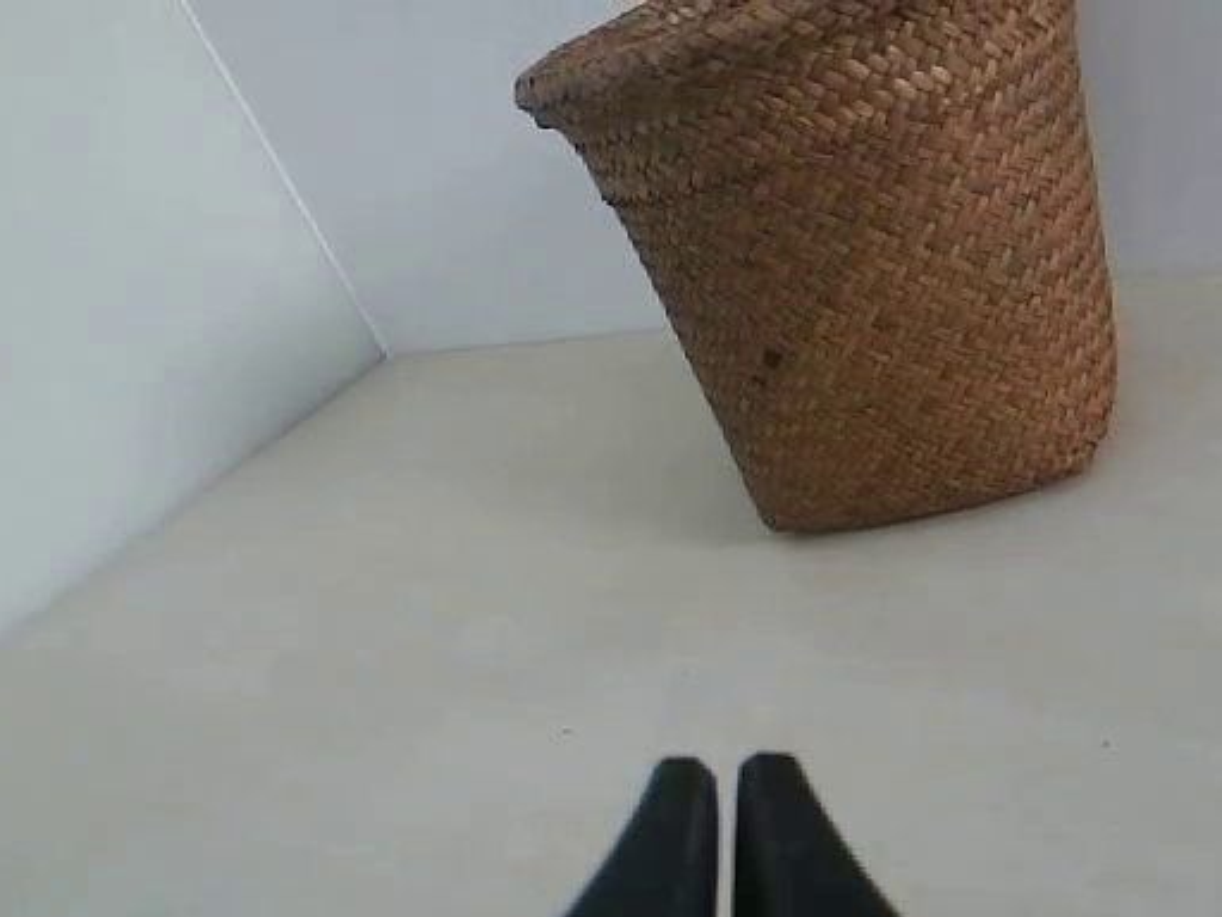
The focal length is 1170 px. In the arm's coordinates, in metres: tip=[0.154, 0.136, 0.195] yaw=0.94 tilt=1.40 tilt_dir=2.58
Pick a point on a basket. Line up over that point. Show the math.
Basket: at (850, 189)
Spot straight below the gripper: below the picture
Error right in the picture: about 0.033 m
Error up in the picture: about 0.370 m
Picture right, in the arm's axes = (cos(yaw), sin(yaw)) = (cos(0.94), sin(0.94)) = (0.590, 0.808)
Picture up, in the arm's axes = (-sin(yaw), cos(yaw)) = (-0.808, 0.590)
Move = error right * picture right + error up * picture up = 0.033 * (0.590, 0.808) + 0.370 * (-0.808, 0.590) = (-0.279, 0.245) m
New position = tip + move = (0.154, 0.136) + (-0.279, 0.245) = (-0.125, 0.381) m
Distance to move = sqrt((-0.279)^2 + 0.245^2) = 0.371 m
Lined up before moving (within 0.02 m)? 0.371 >= 0.02, so no
